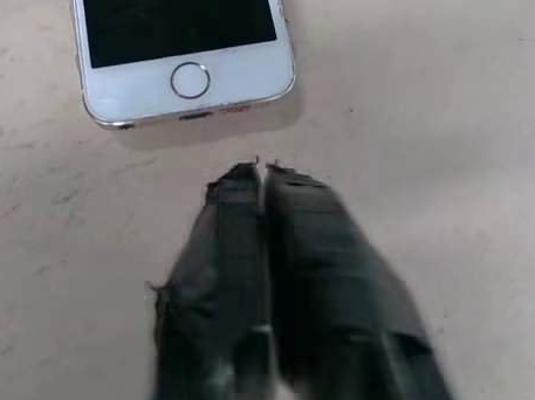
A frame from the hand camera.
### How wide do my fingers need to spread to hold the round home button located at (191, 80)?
Looks like 1.0 centimeters.

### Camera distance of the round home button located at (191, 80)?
About 12.1 centimeters.

